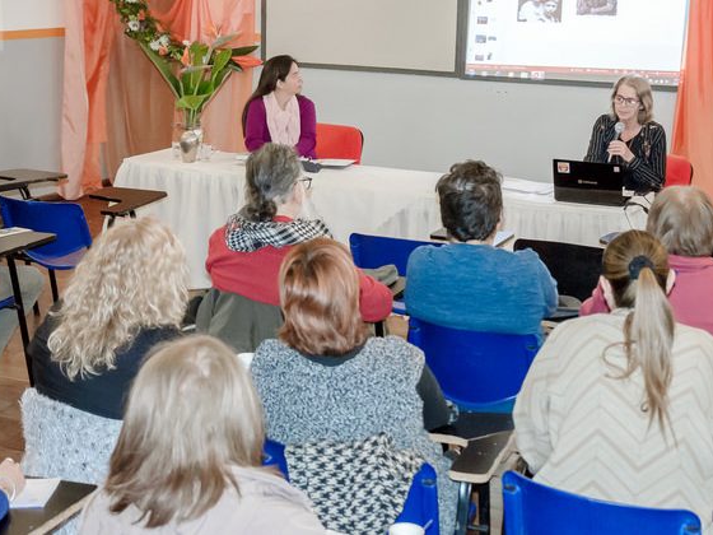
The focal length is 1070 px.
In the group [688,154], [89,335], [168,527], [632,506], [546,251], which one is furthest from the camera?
[688,154]

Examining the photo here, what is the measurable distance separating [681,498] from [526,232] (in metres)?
2.77

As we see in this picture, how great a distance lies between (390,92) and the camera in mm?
7464

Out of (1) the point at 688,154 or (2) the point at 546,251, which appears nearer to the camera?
(2) the point at 546,251

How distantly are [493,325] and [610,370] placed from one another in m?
0.92

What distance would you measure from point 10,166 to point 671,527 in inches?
255

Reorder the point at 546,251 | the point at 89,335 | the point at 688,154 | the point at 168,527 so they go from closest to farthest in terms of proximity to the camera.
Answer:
the point at 168,527, the point at 89,335, the point at 546,251, the point at 688,154

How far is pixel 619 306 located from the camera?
241cm

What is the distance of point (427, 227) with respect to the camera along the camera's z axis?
205 inches

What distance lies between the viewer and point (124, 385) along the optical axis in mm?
2489

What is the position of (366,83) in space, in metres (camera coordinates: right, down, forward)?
(0.07, -1.29, 7.53)

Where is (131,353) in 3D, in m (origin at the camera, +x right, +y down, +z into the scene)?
(-0.53, 0.20, 2.50)

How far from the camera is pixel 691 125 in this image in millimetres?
6515

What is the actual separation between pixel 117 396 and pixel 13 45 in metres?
5.64

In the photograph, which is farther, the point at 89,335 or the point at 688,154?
the point at 688,154

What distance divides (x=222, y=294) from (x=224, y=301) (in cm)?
3

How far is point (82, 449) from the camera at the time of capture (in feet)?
8.35

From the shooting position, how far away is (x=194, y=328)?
2.77 m

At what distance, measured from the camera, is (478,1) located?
7.05m

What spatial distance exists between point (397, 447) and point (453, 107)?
17.1 ft

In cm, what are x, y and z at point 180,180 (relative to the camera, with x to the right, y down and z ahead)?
(-95, -47, 573)

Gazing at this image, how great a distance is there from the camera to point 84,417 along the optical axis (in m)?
2.53

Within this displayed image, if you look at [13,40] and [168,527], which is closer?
[168,527]
